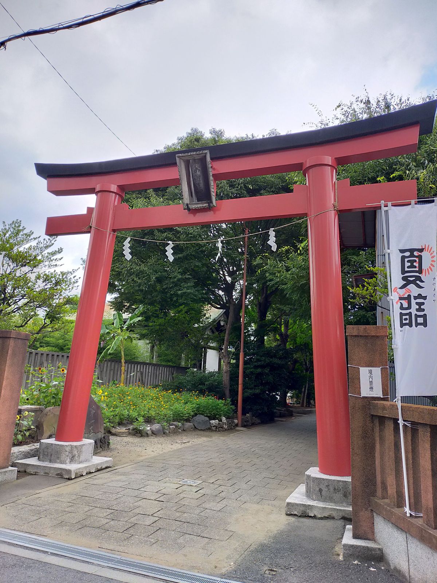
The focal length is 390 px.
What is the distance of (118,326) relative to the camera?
14938mm

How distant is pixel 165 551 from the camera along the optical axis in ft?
11.0

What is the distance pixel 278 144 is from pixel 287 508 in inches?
195

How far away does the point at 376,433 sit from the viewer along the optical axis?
353cm

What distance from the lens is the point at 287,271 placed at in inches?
454

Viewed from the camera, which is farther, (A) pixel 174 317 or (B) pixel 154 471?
(A) pixel 174 317

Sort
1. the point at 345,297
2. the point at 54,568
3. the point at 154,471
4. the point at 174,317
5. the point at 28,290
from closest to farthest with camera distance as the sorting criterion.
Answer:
1. the point at 54,568
2. the point at 154,471
3. the point at 345,297
4. the point at 28,290
5. the point at 174,317

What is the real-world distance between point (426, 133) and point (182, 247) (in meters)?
10.4

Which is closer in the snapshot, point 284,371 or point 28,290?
point 28,290

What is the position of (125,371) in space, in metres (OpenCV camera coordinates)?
(-3.33, 2.86, 13.91)

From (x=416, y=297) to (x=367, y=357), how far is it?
2.39ft

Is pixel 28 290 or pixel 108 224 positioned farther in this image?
pixel 28 290

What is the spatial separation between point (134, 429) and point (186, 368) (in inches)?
326

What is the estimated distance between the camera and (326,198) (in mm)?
5406

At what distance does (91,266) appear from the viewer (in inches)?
257

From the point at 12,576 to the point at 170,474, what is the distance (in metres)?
3.36

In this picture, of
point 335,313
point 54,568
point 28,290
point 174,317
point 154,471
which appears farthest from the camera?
point 174,317

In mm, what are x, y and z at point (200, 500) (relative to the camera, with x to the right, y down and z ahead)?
(-222, 2574, 4793)

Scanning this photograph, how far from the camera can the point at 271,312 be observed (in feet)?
70.8

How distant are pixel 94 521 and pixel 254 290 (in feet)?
45.1

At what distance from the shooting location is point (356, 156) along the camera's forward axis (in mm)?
5637

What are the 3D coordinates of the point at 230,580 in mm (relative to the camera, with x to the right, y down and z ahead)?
(88, 2158, 2904)

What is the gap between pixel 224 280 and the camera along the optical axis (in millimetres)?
16719
